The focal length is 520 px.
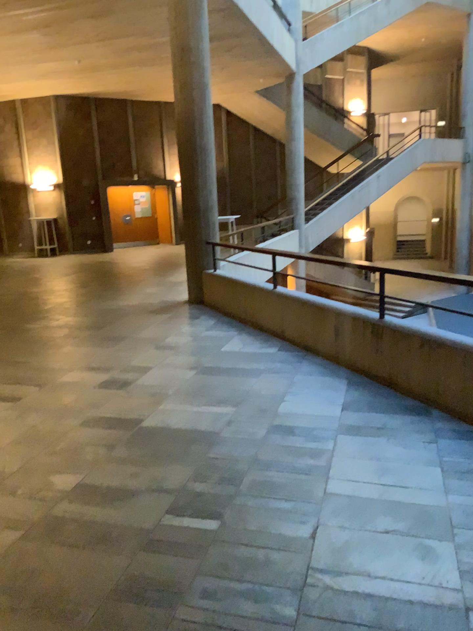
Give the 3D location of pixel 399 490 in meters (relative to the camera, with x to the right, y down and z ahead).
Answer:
(0.85, 0.95, 2.72)

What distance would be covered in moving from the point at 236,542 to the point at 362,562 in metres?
0.56

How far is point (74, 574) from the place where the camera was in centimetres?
222

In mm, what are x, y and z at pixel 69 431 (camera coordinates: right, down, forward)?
(-1152, 849, 3621)

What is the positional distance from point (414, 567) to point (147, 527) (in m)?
1.21

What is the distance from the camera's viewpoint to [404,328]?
4.00m

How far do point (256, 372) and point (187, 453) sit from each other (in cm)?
158

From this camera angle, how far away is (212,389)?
433cm

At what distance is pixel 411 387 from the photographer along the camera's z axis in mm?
3928

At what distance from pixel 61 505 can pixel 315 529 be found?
4.30ft

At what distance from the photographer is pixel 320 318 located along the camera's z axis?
499 centimetres

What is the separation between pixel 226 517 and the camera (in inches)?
101

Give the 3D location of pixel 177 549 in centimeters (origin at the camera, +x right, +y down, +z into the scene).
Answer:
(-26, 108, 235)

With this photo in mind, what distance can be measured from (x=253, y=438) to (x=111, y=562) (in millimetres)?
1323

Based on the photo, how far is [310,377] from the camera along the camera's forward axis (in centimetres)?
450

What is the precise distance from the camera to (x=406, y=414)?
12.0 feet

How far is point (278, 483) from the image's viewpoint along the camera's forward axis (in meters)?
2.86

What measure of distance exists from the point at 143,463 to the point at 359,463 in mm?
1277
